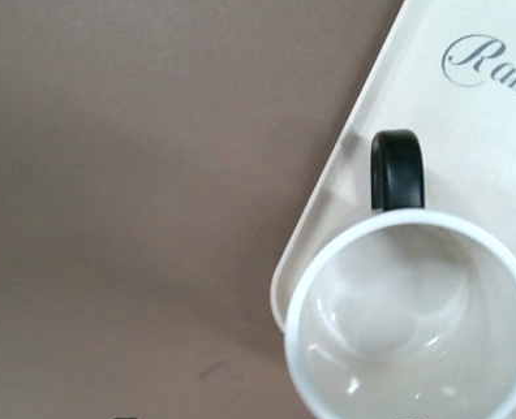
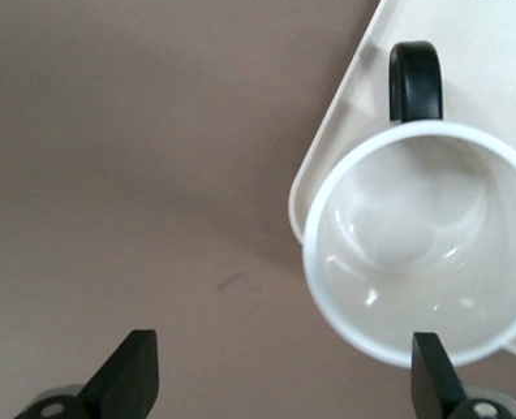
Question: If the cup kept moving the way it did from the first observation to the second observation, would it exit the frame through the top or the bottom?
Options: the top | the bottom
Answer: the top

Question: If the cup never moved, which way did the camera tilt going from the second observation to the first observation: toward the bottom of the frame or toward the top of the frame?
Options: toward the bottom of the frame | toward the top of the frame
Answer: toward the top of the frame

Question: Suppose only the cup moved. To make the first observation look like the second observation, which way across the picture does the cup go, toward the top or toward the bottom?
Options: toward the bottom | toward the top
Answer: toward the top

